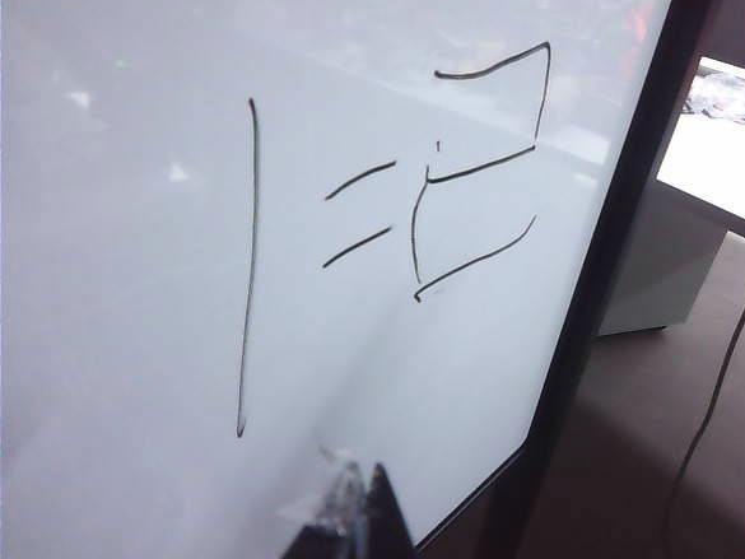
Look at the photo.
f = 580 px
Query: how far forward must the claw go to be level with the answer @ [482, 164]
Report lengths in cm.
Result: Approximately 17.7 cm.
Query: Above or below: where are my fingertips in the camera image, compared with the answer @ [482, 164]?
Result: The fingertips appear below the answer @ [482, 164] in the camera image.
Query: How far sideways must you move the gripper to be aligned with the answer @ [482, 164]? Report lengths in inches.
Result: Probably 1.4 in right.
